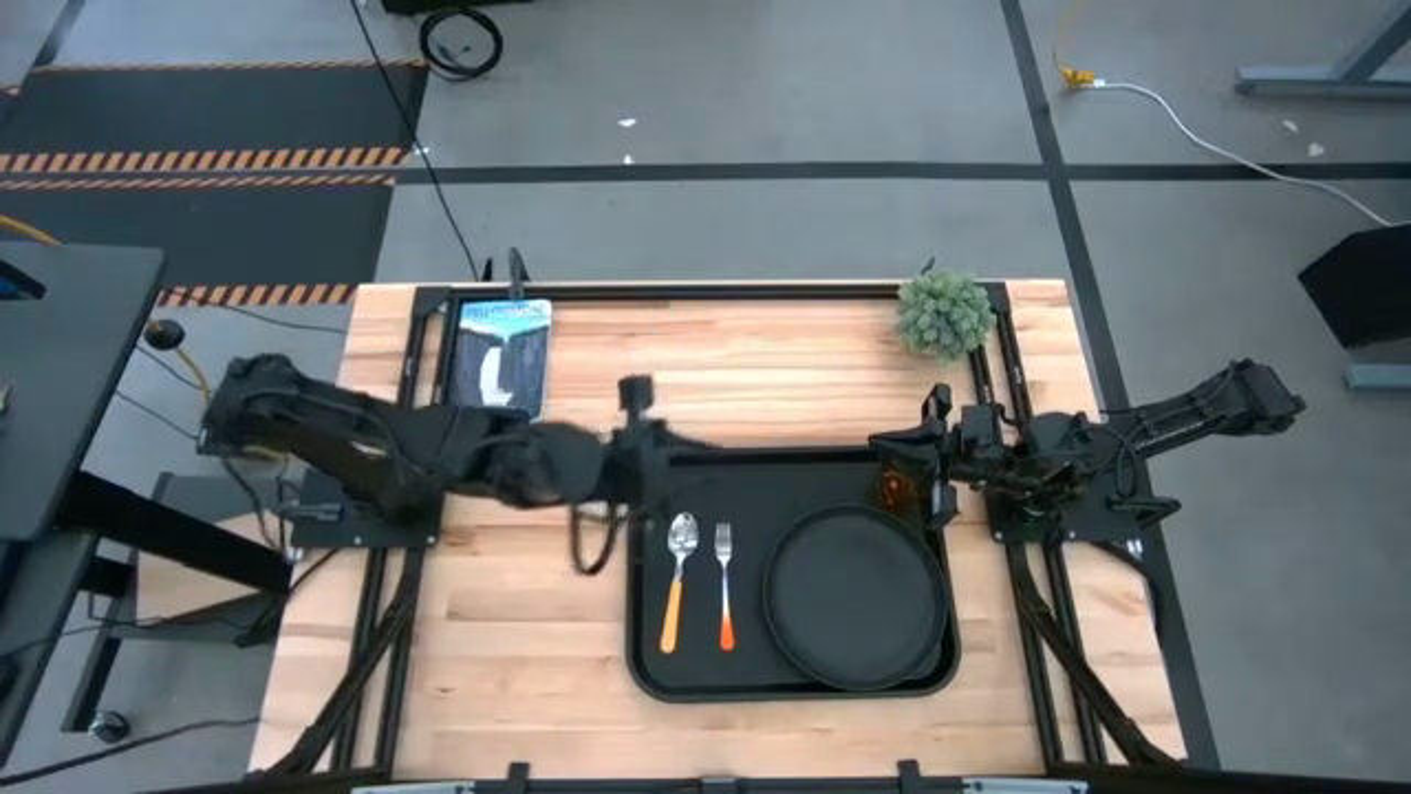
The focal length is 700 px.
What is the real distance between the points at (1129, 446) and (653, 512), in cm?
57.8
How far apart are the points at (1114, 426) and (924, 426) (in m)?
0.229
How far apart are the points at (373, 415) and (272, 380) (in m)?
0.099
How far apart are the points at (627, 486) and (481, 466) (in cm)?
12.5
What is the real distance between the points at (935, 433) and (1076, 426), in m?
0.151
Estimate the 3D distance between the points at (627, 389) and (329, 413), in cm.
26.1
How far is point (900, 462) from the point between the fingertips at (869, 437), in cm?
4.8
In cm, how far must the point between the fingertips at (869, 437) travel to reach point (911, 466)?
6.1
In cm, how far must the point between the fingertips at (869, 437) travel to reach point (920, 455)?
6.3
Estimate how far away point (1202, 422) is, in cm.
81.2
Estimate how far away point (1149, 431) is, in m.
0.827
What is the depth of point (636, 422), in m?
0.679
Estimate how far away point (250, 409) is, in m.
0.612
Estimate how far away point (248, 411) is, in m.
0.619
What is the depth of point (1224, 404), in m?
0.808
